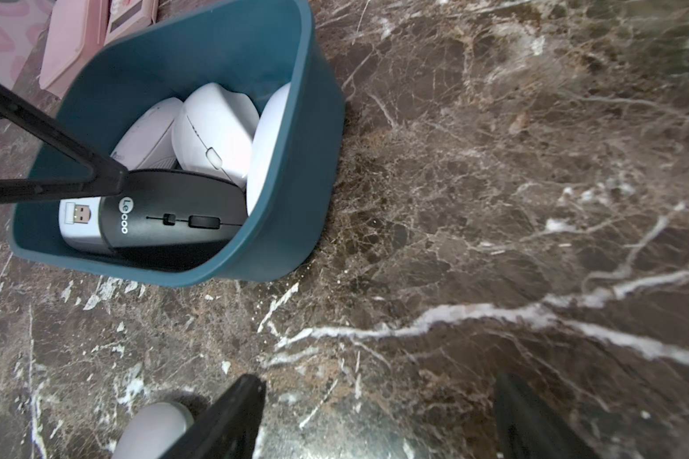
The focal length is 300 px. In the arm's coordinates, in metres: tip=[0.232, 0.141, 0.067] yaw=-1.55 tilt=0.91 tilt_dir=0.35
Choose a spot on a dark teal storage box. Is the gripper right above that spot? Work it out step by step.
Dark teal storage box: pixel (302, 163)
Where the gripper would land: (420, 378)
Offset right in the picture ≈ -0.042 m
Offset up in the picture ≈ 0.092 m
Picture right, in the arm's axes = (cos(yaw), sin(yaw)) = (cos(-1.55), sin(-1.55)) = (0.021, -1.000)
Picture up, in the arm's axes = (-sin(yaw), cos(yaw)) = (1.000, 0.021)
Move = offset right * picture right + offset up * picture up = -0.042 * (0.021, -1.000) + 0.092 * (1.000, 0.021) = (0.091, 0.044) m
Goal = tip + move = (0.232, 0.141) + (0.091, 0.044) = (0.323, 0.185) m
Length of the move = sqrt(0.091^2 + 0.044^2) = 0.101 m
Lined up (within 0.02 m)? 0.101 >= 0.02, so no
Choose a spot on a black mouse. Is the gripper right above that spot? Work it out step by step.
Black mouse: pixel (172, 223)
Where the gripper would land: (420, 378)
Offset right in the picture ≈ -0.139 m
Offset up in the picture ≈ 0.078 m
Picture right, in the arm's axes = (cos(yaw), sin(yaw)) = (cos(-1.55), sin(-1.55)) = (0.021, -1.000)
Picture up, in the arm's axes = (-sin(yaw), cos(yaw)) = (1.000, 0.021)
Move = offset right * picture right + offset up * picture up = -0.139 * (0.021, -1.000) + 0.078 * (1.000, 0.021) = (0.075, 0.141) m
Goal = tip + move = (0.232, 0.141) + (0.075, 0.141) = (0.307, 0.282) m
Length of the move = sqrt(0.075^2 + 0.141^2) = 0.160 m
Lined up (within 0.02 m)? 0.160 >= 0.02, so no
